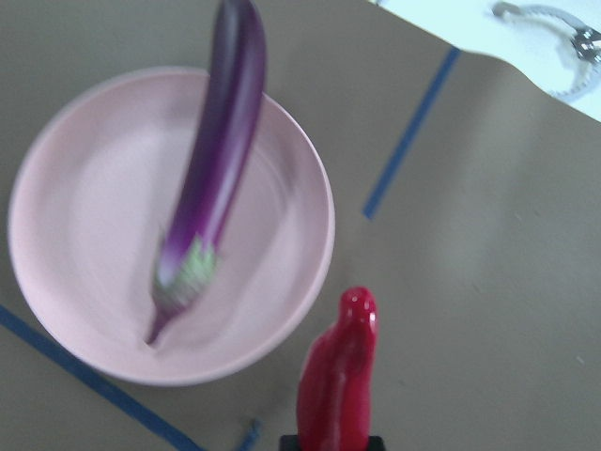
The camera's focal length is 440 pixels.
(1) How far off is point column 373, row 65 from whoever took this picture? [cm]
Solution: 39.7 centimeters.
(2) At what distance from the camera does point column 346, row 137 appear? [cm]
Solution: 36.9 centimeters.
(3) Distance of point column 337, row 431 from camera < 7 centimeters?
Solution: No.
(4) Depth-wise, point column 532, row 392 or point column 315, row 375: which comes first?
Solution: Point column 315, row 375.
